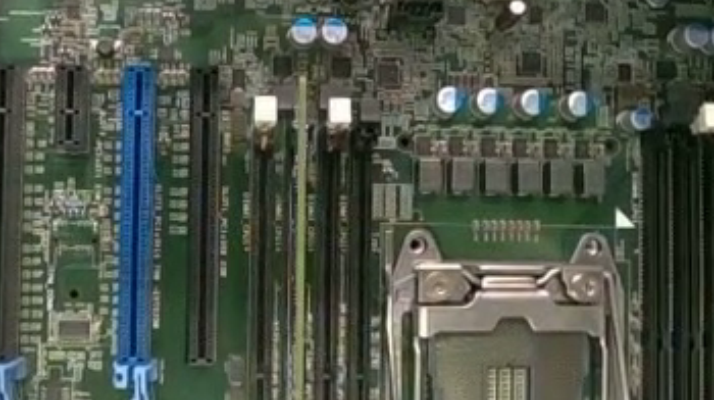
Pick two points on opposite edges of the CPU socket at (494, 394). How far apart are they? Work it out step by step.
Physical span ≈ 7.7 cm
Edge pixels: (385, 392), (628, 398)
Apparent span = √((628 - 385)² + (398 - 392)²) = 243 px
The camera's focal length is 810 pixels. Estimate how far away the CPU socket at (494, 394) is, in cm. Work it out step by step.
Distance from the camera = focal length · physical span / apparent span = 810 · 7.7 / 243 = 25.7 cm
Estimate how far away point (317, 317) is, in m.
0.249
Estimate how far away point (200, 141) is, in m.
0.249
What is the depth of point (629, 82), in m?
0.258
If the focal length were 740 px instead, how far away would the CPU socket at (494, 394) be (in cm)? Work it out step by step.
Distance from the camera = focal length · physical span / apparent span = 740 · 7.7 / 243 = 23.4 cm
